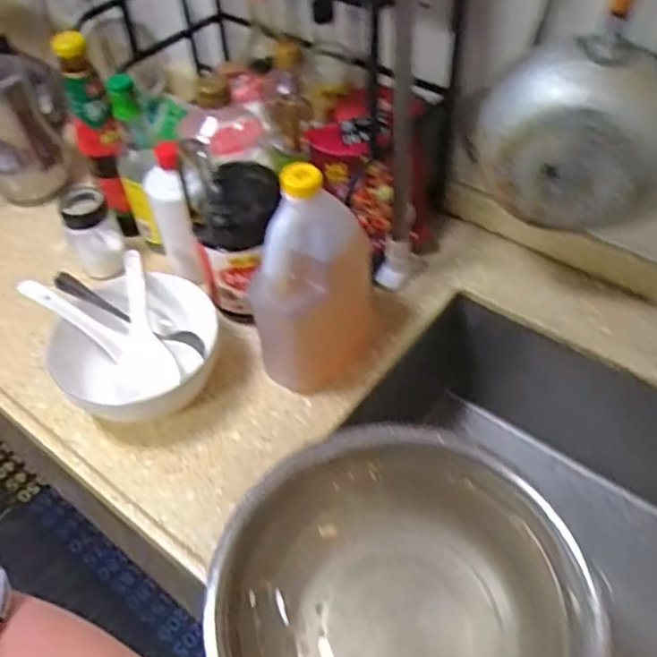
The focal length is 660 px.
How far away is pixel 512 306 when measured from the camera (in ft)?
2.654

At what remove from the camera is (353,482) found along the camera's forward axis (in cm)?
59.9

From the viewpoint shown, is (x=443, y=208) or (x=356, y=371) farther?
(x=443, y=208)

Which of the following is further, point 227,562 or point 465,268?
point 465,268

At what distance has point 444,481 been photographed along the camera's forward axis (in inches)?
23.80

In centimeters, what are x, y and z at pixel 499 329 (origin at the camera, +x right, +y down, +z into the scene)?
(23.2, 0.2, 90.1)

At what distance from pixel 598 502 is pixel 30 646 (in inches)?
29.32

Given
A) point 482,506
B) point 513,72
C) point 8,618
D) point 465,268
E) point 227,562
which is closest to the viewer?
point 8,618

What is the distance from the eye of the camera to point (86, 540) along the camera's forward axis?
153.1 centimetres

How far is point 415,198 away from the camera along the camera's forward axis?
0.871 m

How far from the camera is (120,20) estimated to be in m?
1.084

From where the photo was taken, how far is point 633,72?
1.913ft

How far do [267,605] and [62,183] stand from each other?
0.703 m

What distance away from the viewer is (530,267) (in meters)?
0.836

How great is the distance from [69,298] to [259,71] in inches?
15.86

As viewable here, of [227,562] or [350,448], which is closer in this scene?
[227,562]

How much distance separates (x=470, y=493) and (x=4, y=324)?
2.044 feet

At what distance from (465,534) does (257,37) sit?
26.74 inches

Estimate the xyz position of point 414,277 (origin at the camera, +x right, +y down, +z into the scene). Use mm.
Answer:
(112, -67, 860)

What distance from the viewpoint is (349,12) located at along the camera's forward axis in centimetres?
75.2

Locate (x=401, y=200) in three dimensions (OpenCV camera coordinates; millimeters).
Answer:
(91, -160, 827)

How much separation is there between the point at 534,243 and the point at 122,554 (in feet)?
3.729

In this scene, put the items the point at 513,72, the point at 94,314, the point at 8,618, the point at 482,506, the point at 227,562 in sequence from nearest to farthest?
the point at 8,618 → the point at 227,562 → the point at 482,506 → the point at 513,72 → the point at 94,314
